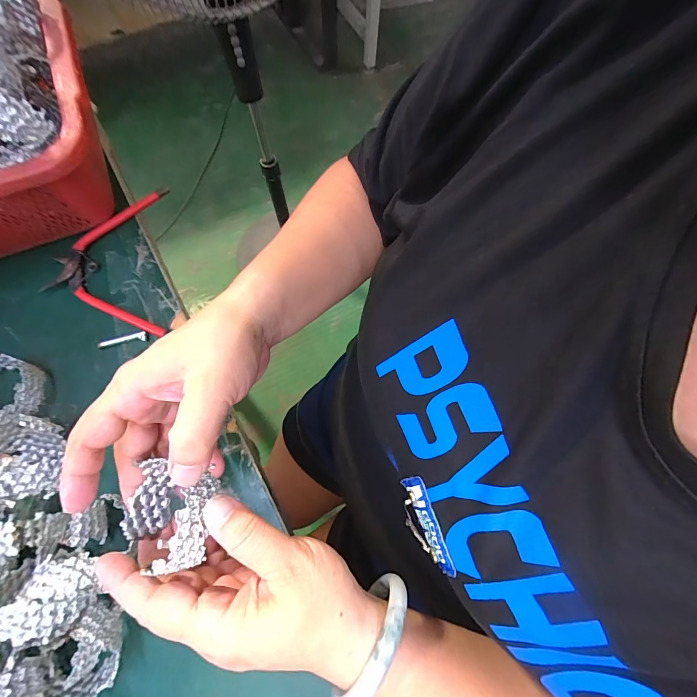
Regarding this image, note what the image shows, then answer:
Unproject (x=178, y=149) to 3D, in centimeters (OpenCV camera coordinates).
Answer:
(-66.5, -78.0, 137.0)

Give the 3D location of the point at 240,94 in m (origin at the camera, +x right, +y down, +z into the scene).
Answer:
(-0.198, -0.466, 0.640)

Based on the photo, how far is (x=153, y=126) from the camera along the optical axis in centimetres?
131.7

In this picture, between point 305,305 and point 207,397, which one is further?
point 305,305

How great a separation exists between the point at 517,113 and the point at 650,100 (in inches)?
1.85

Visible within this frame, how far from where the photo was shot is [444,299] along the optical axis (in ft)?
0.601

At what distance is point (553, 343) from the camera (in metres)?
0.149

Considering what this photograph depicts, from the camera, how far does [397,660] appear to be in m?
0.176

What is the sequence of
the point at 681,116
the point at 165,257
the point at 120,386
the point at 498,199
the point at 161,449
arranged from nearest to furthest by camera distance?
the point at 681,116, the point at 498,199, the point at 120,386, the point at 161,449, the point at 165,257

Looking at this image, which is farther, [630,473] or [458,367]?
[458,367]

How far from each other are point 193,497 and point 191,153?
61.89 inches

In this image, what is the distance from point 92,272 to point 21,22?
0.222 metres

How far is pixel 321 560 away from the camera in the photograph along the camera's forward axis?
0.598 feet

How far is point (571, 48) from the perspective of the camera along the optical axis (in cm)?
13.5

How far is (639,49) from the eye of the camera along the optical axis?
0.409ft

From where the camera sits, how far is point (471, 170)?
0.558 ft

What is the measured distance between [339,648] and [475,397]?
13.8 cm

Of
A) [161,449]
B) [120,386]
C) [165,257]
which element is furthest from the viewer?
[165,257]

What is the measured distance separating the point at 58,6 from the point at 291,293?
0.342 meters

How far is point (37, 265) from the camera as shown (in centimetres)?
33.9

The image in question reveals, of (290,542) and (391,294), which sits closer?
(290,542)

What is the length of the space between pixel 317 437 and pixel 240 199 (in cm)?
105.4

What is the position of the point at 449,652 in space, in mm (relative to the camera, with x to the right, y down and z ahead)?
(56, 169, 194)
